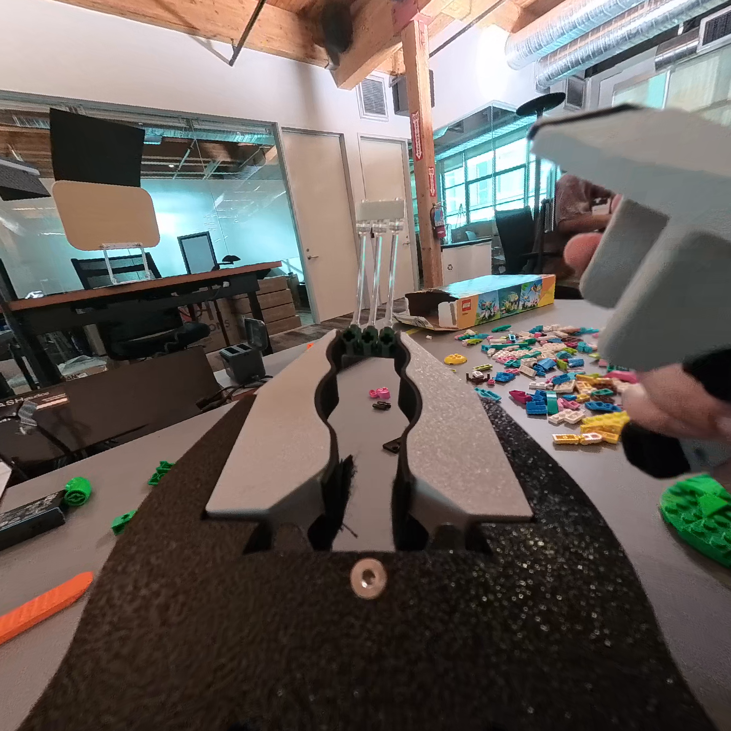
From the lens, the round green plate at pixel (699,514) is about 16.4 cm away.
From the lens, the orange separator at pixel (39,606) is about 17.2 cm away.
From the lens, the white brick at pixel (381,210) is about 14.0 cm away.
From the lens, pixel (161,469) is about 27.8 cm away.
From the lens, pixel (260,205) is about 375.0 cm away.
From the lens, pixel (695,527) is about 15.4 cm away.
